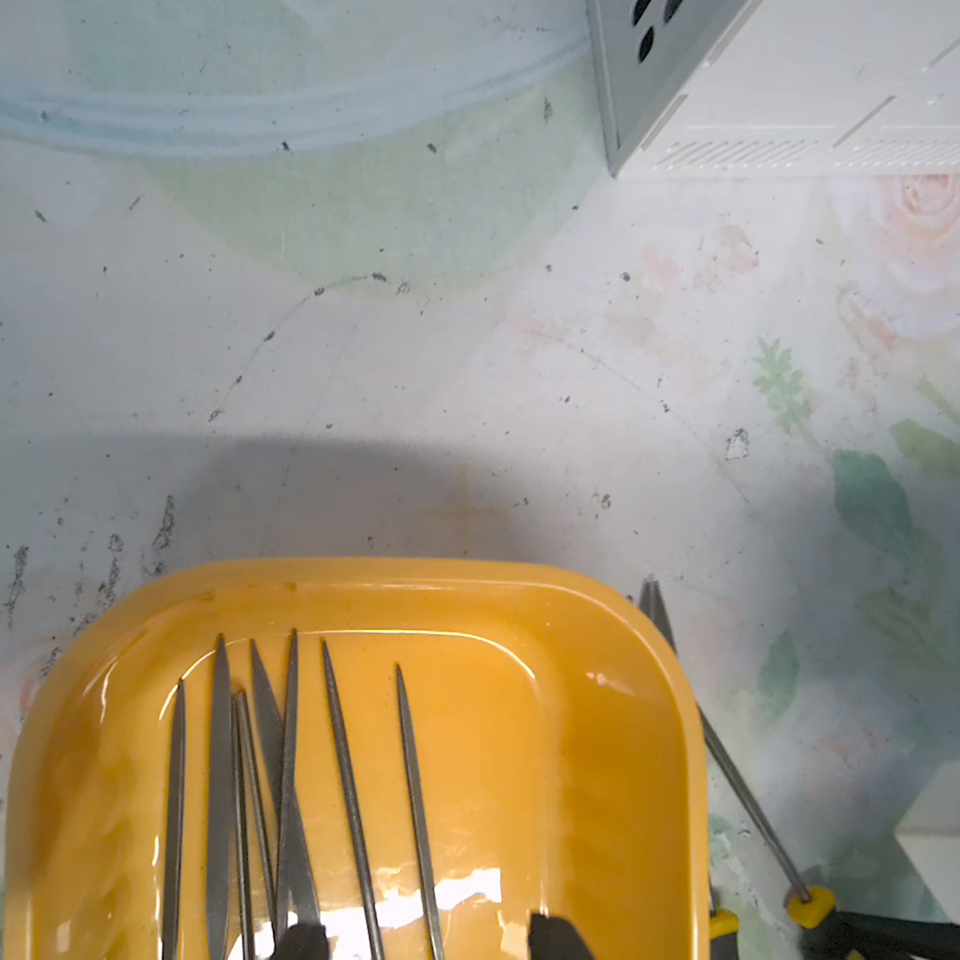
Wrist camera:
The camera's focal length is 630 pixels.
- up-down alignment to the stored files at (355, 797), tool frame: Down by 2.6 inches
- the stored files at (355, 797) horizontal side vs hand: Left
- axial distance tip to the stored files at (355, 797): 3.6 inches
